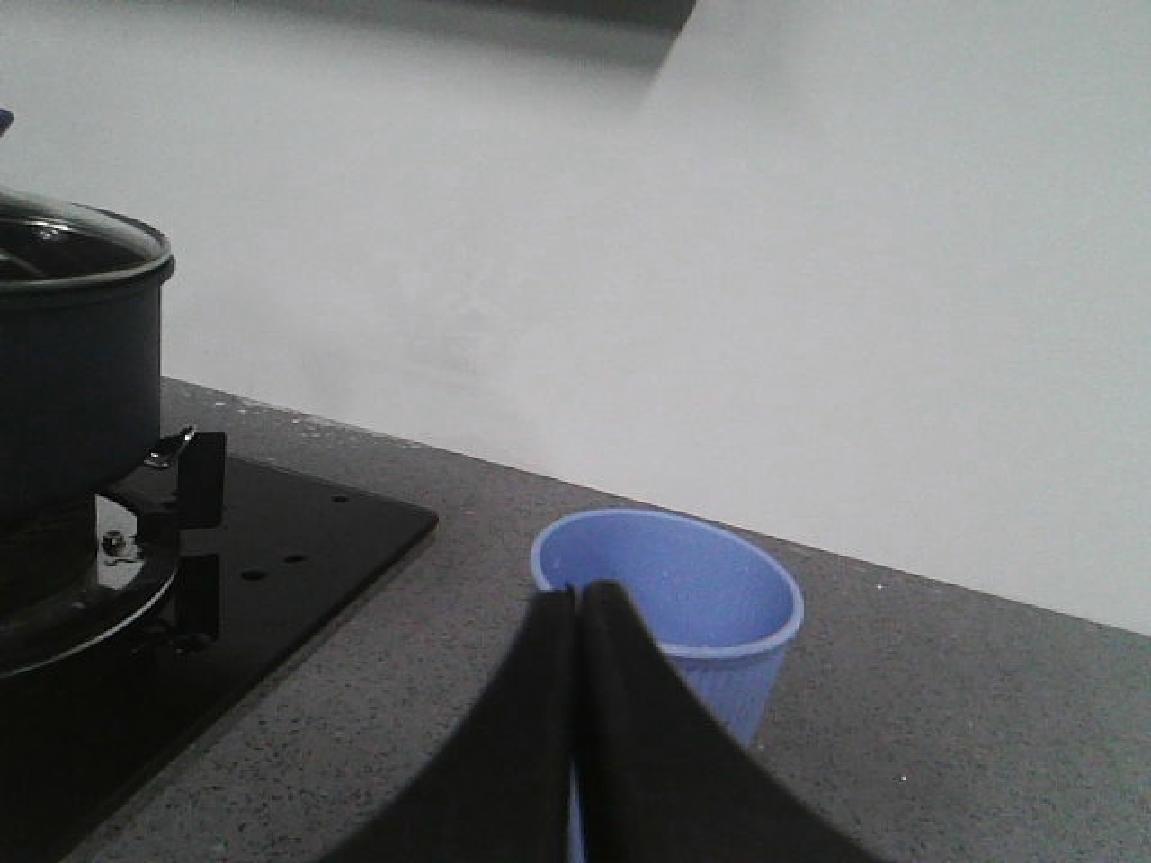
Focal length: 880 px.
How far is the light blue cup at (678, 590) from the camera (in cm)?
27.5
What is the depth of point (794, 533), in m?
0.539
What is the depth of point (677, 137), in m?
0.493
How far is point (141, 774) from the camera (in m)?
0.291
